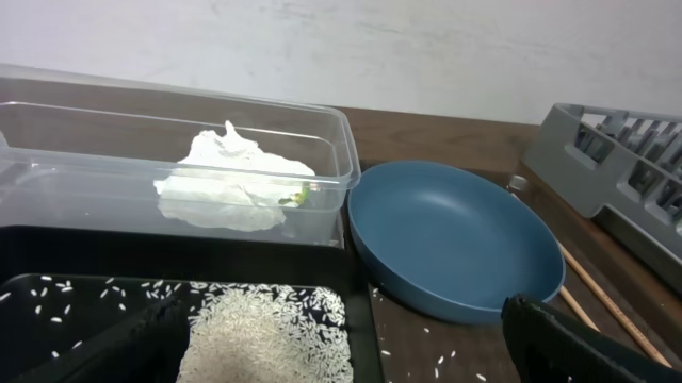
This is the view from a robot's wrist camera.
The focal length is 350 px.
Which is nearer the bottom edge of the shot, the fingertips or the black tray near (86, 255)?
The fingertips.

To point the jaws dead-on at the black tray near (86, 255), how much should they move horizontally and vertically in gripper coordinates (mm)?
Left by 188 mm, down by 81 mm.

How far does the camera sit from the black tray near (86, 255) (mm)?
Around 251 mm.

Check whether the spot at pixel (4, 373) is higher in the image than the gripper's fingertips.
No.

